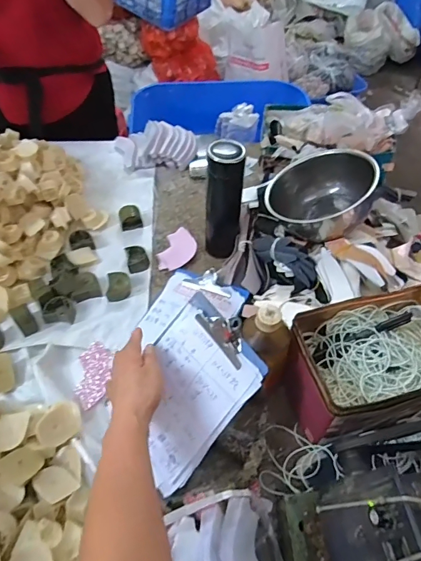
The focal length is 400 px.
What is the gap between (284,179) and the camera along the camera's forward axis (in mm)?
728

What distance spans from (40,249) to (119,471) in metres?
0.524

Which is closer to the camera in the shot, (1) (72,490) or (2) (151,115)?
(1) (72,490)

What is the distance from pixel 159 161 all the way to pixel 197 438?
0.650 metres

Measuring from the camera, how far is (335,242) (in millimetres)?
661

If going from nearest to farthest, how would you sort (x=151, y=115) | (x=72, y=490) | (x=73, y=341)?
1. (x=72, y=490)
2. (x=73, y=341)
3. (x=151, y=115)

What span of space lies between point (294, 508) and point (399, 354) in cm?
23.2

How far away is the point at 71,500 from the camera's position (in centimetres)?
47.6

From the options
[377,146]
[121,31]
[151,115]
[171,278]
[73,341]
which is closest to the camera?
[73,341]

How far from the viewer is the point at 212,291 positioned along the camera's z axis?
2.296 feet

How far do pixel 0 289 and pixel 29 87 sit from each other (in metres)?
0.485

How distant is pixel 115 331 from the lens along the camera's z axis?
2.195 ft

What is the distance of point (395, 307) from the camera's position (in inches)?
23.61

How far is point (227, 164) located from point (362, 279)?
0.927 feet

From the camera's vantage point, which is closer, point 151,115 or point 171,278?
point 171,278

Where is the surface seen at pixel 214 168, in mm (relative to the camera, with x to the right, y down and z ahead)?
(6, -179, 636)

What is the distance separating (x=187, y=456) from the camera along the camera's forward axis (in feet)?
1.660

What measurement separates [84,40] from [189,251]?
50.9 centimetres

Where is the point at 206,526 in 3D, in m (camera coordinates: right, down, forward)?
(-0.005, 0.290, 0.479)

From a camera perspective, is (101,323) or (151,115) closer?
(101,323)

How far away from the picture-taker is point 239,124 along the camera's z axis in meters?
1.334

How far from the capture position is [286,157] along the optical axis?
79.5 centimetres

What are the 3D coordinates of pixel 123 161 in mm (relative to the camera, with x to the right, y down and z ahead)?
(-205, -282, 951)
